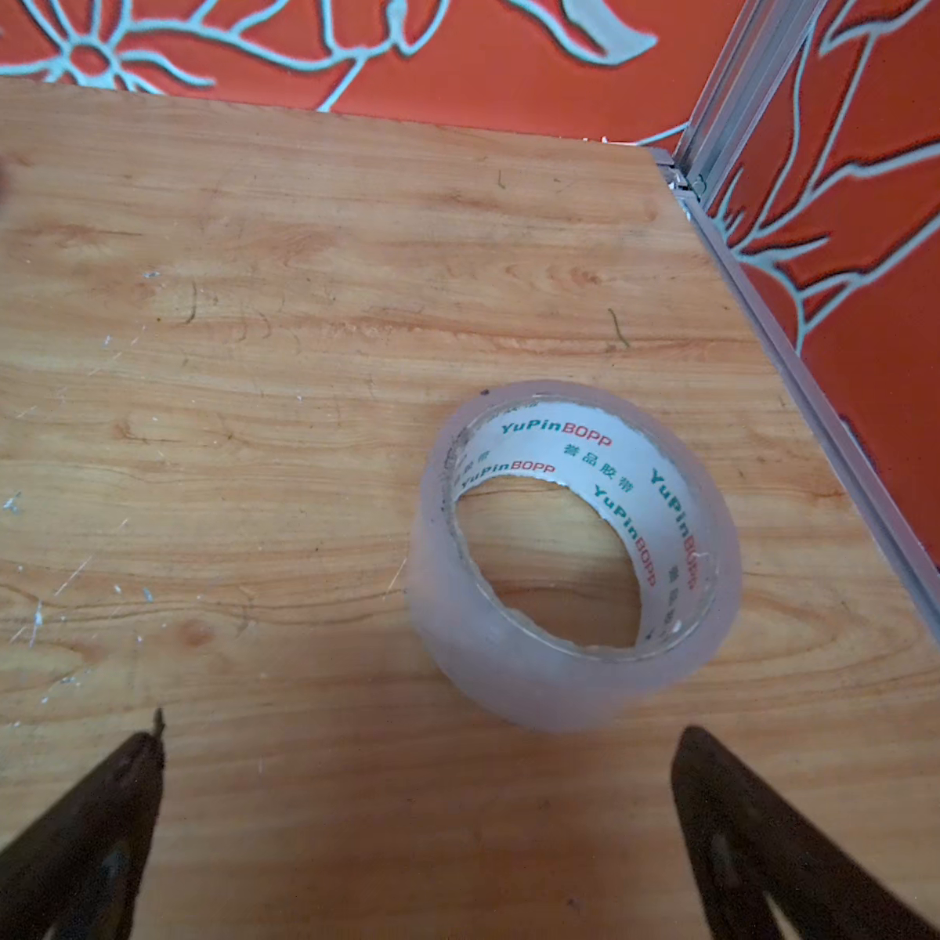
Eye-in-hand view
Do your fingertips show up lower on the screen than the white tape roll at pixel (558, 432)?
yes
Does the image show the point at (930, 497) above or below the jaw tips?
above
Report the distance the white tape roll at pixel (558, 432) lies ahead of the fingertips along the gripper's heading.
110 millimeters
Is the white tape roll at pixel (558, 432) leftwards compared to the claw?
no
